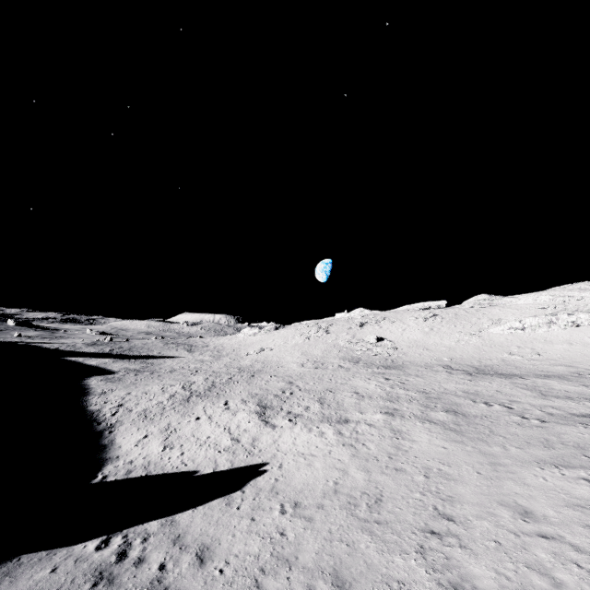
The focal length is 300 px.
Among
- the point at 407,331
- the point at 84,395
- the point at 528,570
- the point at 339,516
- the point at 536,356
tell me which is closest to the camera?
the point at 528,570

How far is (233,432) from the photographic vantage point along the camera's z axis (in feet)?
66.9

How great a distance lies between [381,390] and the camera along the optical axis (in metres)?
26.3

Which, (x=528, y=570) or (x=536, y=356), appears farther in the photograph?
(x=536, y=356)

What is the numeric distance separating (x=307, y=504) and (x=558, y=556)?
7.18 m

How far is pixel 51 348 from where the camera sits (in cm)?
5619

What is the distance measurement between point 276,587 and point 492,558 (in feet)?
17.3

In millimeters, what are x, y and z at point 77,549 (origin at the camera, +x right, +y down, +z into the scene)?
(-7055, 8283, 9586)

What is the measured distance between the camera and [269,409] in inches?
960

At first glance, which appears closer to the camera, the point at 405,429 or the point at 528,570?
the point at 528,570

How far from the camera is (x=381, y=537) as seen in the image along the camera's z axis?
8.49m

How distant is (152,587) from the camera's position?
759cm

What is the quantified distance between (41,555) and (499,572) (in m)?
13.0

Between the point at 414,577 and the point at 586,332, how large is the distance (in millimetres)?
46254

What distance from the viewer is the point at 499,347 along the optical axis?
40344 mm

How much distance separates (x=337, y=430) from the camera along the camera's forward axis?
18.8m

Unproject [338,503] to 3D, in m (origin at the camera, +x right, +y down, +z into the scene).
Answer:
(1.59, 7.60, 10.73)

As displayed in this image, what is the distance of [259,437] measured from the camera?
1934 centimetres

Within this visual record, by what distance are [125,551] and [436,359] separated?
3876 centimetres

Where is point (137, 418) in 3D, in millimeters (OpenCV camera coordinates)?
(-12821, 10039, 24062)

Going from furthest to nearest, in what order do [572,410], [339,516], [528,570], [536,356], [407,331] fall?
[407,331] > [536,356] > [572,410] > [339,516] > [528,570]

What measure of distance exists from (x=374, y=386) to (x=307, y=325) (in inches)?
1660
